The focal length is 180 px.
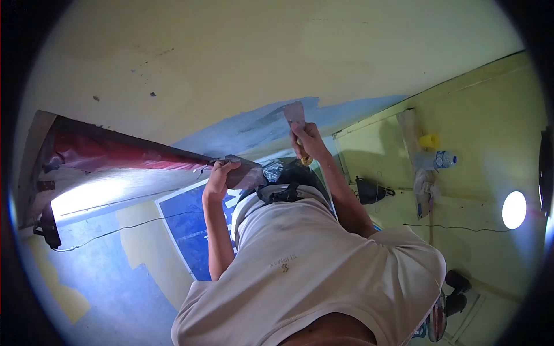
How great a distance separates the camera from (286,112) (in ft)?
1.33

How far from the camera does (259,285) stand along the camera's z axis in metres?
0.20

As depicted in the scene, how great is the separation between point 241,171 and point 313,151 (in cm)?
19.4

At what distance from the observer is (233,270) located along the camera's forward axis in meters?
0.24

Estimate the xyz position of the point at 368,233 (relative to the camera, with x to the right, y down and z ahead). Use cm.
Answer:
(22.8, 16.5, 41.5)

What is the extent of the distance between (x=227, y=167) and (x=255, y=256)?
24.0cm

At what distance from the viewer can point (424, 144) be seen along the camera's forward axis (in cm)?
74.9

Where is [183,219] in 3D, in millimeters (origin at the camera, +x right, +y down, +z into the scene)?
(-1261, 603, 1936)

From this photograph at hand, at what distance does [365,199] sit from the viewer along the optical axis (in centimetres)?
169.7

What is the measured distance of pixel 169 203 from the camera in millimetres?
1991

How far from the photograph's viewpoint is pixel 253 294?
7.22 inches

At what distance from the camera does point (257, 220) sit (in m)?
0.40

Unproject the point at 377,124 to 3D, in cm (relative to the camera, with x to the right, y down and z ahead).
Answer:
(75.5, -38.0, 124.7)

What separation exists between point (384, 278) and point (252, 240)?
0.749 feet

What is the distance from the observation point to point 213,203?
42.0 centimetres
